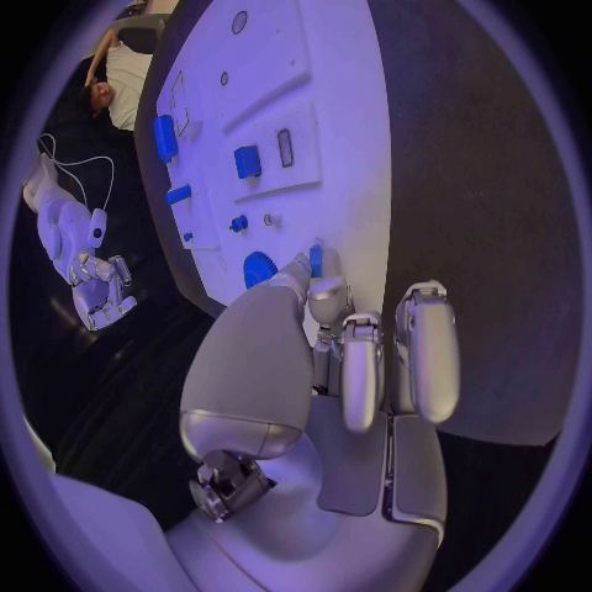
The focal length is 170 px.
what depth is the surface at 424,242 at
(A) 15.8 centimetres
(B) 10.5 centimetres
B

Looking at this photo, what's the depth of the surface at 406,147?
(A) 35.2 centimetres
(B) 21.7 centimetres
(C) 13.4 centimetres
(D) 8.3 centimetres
D

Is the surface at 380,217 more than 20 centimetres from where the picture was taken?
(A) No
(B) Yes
A

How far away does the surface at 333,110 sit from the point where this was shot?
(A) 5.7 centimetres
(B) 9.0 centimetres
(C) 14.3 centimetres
B

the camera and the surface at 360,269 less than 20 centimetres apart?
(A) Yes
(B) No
A

